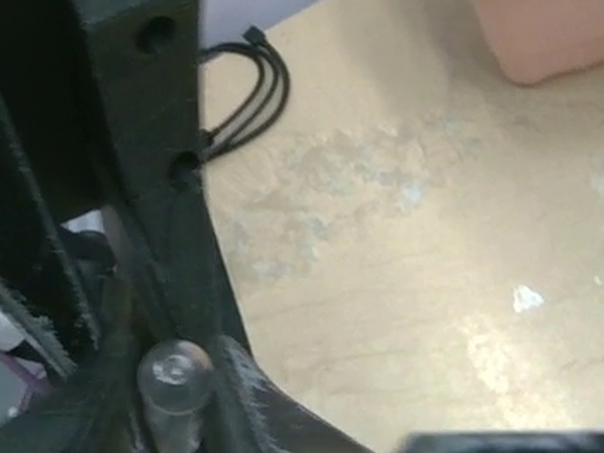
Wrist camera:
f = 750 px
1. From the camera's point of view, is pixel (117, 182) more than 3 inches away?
Yes.
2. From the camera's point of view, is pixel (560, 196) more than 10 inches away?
Yes.
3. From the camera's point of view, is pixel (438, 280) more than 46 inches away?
No.
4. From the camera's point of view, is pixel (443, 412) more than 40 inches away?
No.
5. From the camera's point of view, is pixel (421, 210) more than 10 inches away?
Yes.
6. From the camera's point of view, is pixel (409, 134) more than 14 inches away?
Yes.
